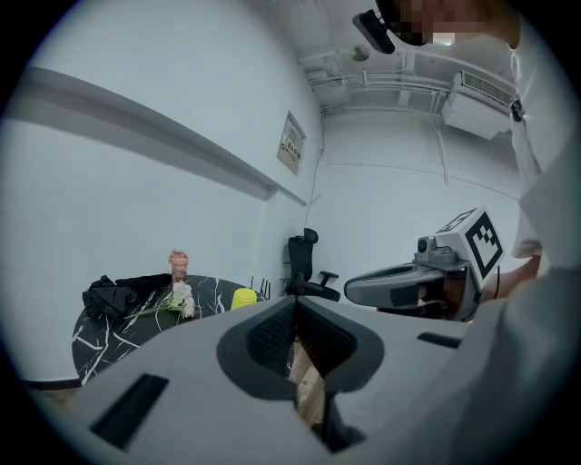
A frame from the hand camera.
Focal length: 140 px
<question>Which has the larger distance to the camera, the point at x=238, y=248 or the point at x=290, y=150?</question>
<answer>Looks like the point at x=290, y=150.</answer>
<question>The point at x=231, y=172 and the point at x=282, y=189: which of them is farther from the lens?</question>
<answer>The point at x=282, y=189 is deeper.</answer>
<question>In this image, is the point at x=272, y=258 over 300 centimetres away from the camera? Reply YES or NO.</question>
<answer>NO</answer>
<question>Depth to the point at x=390, y=230, please. Round it.</question>
<answer>Roughly 142 centimetres.</answer>
<question>Looking at this photo, what's the depth of the point at x=356, y=228? Round it.</question>
<answer>That's 159 centimetres.</answer>
<question>how far the point at x=390, y=230 from the point at x=282, y=189
Round it.</question>
<answer>The distance is about 132 centimetres.</answer>
